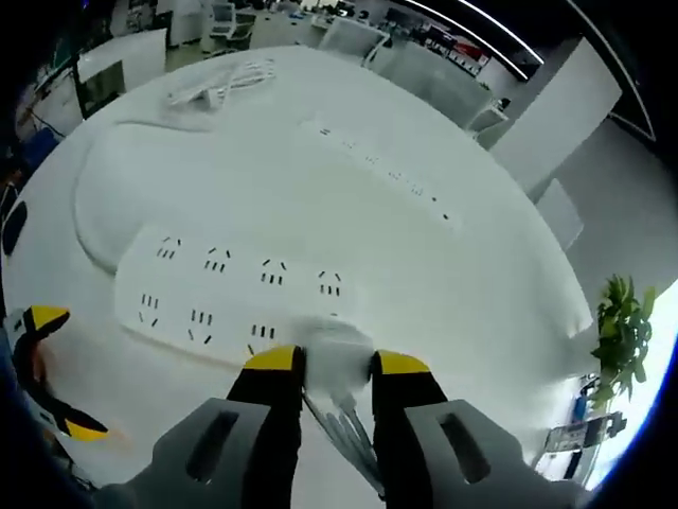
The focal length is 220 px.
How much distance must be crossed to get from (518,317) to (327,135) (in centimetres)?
46.5

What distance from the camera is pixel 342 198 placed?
266 millimetres

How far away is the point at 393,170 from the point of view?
33.5 centimetres

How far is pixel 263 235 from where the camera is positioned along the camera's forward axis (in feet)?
0.69

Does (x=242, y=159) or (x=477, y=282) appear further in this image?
(x=477, y=282)

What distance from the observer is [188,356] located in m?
0.14

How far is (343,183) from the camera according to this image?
27.9 centimetres

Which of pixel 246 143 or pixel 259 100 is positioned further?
pixel 259 100

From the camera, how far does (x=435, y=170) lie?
0.40 metres

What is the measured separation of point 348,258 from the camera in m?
0.23

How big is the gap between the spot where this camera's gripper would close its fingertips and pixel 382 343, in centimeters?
8.8

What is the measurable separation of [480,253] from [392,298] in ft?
0.70

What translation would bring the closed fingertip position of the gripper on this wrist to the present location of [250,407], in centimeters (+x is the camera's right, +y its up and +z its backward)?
(-4.0, 0.4, 6.9)

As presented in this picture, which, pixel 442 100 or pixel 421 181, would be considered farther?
pixel 442 100

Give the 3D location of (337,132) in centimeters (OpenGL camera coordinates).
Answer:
(0.1, 20.1, -33.3)

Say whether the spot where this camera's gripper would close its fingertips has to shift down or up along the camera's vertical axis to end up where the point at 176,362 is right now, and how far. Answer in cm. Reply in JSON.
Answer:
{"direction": "down", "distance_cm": 3.2}

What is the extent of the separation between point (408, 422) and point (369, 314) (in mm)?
159

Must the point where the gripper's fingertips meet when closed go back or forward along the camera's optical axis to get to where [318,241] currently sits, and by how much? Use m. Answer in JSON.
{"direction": "forward", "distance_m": 0.101}

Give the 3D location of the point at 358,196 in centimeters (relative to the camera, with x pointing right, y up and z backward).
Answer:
(2.8, 7.3, -27.8)

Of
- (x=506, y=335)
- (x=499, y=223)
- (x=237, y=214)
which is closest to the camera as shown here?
(x=237, y=214)

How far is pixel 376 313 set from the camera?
0.707 feet

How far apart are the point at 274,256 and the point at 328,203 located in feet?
0.31

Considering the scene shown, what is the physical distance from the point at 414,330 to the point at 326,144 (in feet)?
0.91

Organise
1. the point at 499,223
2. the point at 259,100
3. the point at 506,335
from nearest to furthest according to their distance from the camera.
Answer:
1. the point at 506,335
2. the point at 259,100
3. the point at 499,223

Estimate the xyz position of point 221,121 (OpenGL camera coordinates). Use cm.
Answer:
(-17.2, 19.9, -26.4)

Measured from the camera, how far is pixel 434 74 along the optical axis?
24.59 inches

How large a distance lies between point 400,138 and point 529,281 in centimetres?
43.2
